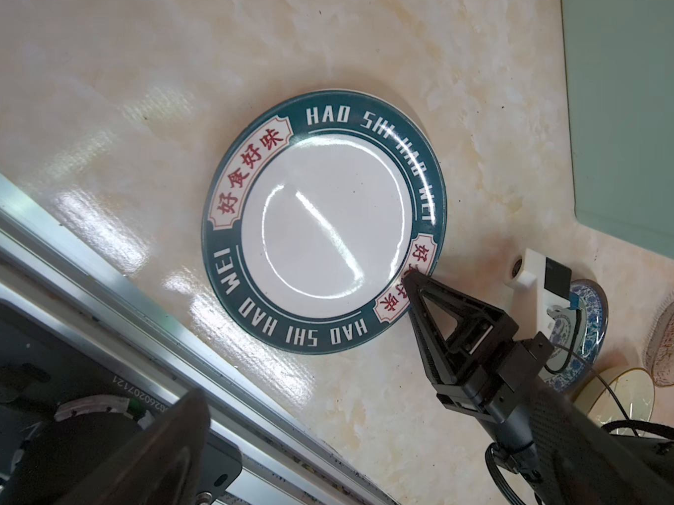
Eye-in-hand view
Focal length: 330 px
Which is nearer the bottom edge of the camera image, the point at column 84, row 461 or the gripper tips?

The point at column 84, row 461 is closer to the bottom edge than the gripper tips.

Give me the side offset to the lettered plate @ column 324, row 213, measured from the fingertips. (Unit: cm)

3.2 cm to the left, roughly.

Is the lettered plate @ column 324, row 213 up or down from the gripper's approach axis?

You'd move down.

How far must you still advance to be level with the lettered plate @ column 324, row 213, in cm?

Still 16.0 cm.

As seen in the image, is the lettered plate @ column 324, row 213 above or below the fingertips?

The lettered plate @ column 324, row 213 appears above the fingertips in the image.

